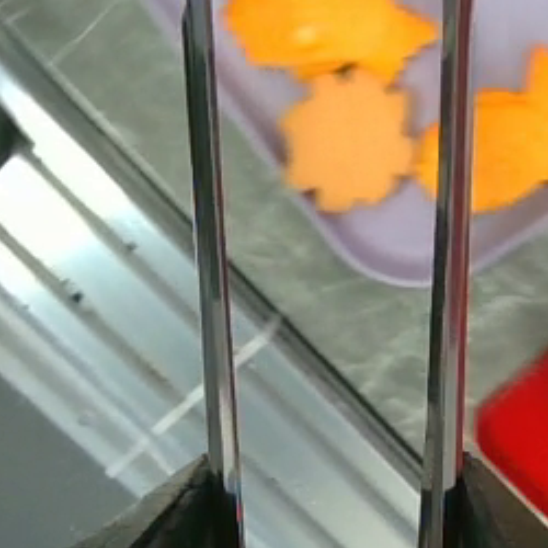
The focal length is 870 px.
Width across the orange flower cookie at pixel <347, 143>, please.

1.5 inches

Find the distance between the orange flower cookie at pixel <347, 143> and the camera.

10.5 inches

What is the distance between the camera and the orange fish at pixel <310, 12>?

9.8 inches

